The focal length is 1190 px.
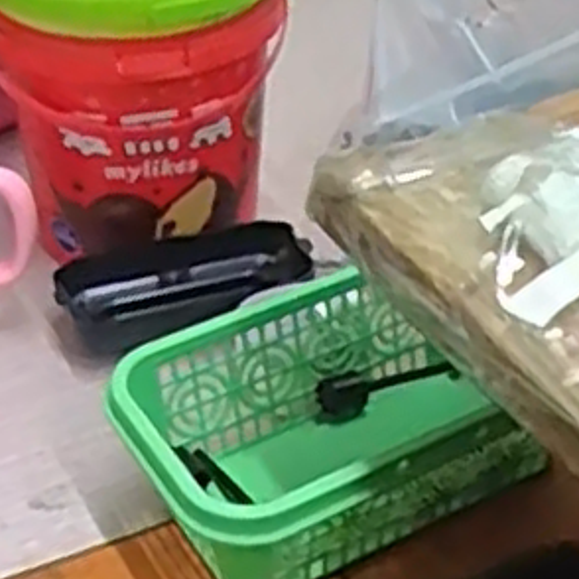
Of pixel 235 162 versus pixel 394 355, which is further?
pixel 235 162

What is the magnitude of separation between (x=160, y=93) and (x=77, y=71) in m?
0.035

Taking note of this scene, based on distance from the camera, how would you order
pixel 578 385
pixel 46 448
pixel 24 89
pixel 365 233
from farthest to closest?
pixel 24 89
pixel 46 448
pixel 365 233
pixel 578 385

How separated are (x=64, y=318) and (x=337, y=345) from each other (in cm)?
13.3

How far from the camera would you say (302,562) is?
0.397 m

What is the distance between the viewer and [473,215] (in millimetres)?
325

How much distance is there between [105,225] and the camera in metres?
0.526

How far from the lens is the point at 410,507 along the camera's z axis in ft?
1.344

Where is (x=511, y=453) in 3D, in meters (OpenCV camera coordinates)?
(0.076, 0.056, 0.424)

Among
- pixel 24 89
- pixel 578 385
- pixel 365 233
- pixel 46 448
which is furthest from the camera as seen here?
pixel 24 89

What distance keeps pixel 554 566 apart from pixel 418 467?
0.197ft

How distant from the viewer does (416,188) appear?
0.344m

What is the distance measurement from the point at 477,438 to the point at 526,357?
0.335 ft

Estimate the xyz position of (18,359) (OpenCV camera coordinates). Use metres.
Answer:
(-0.117, 0.030, 0.509)

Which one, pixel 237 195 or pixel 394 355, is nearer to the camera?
pixel 394 355

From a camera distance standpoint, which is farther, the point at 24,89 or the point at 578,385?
the point at 24,89

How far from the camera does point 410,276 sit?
32.6 centimetres

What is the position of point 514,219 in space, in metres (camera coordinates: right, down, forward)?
(0.059, -0.019, 0.318)

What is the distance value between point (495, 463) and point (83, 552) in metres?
0.146

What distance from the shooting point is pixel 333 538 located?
15.53 inches

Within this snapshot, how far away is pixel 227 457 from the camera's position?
1.476 feet

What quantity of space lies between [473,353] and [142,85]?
0.227 m

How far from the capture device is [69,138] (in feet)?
1.647
